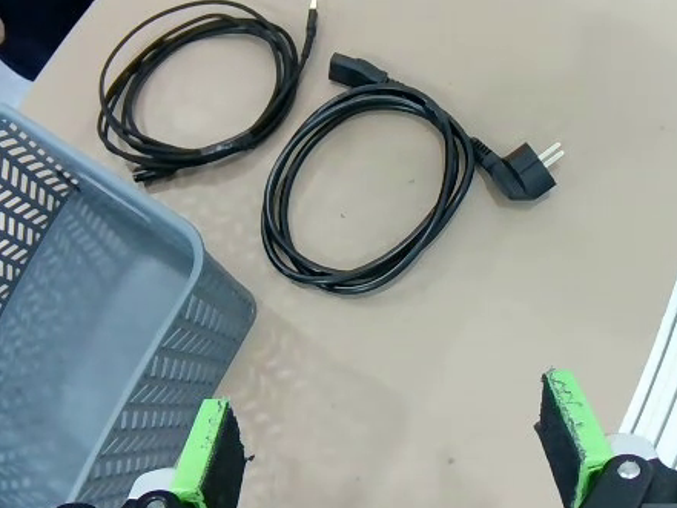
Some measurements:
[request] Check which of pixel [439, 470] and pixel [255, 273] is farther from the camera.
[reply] Pixel [255, 273].
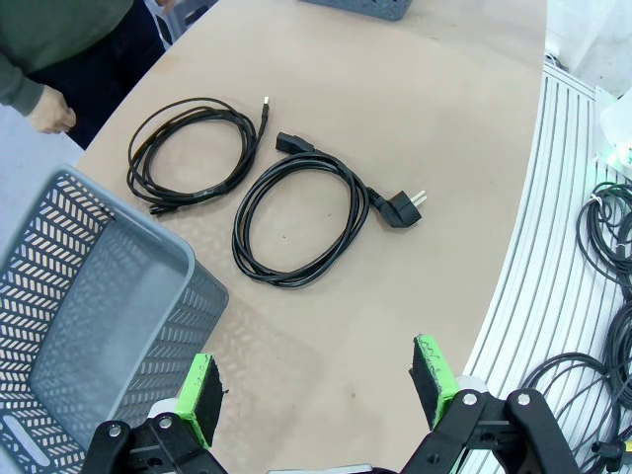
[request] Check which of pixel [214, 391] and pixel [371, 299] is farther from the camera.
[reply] Pixel [371, 299].
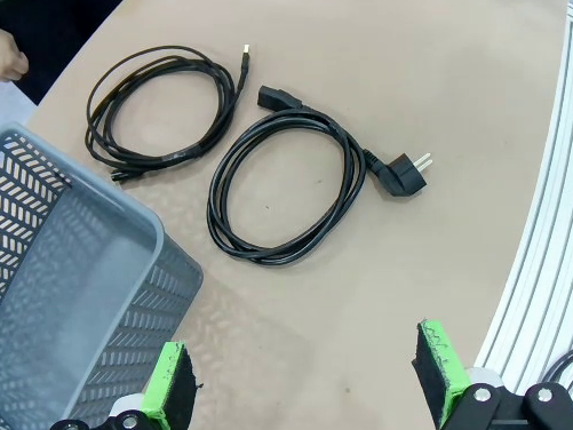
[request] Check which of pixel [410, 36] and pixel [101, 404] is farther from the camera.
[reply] Pixel [410, 36].
